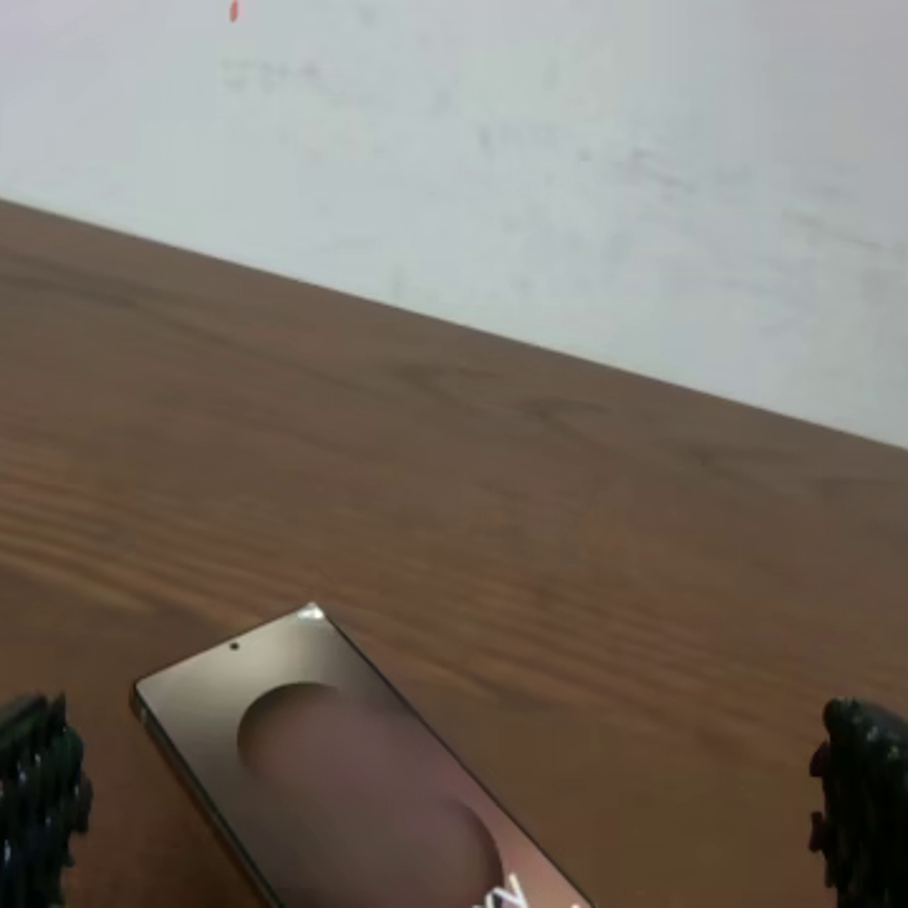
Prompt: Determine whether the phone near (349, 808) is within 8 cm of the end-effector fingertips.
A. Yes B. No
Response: B.

